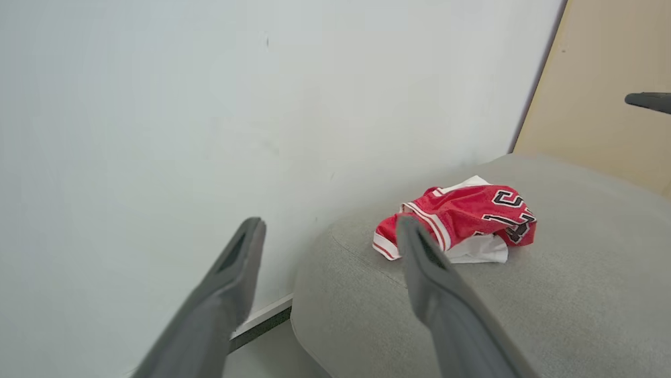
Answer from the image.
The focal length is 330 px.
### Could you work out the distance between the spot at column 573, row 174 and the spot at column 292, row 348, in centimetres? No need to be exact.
83 centimeters

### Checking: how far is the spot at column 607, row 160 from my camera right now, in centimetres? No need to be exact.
120 centimeters

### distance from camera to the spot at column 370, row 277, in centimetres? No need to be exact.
48 centimeters

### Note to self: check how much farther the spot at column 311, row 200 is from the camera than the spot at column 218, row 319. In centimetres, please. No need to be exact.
62 centimeters

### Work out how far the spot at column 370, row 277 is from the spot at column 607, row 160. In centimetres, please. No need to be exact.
121 centimeters

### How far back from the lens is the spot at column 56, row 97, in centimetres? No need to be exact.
33 centimeters

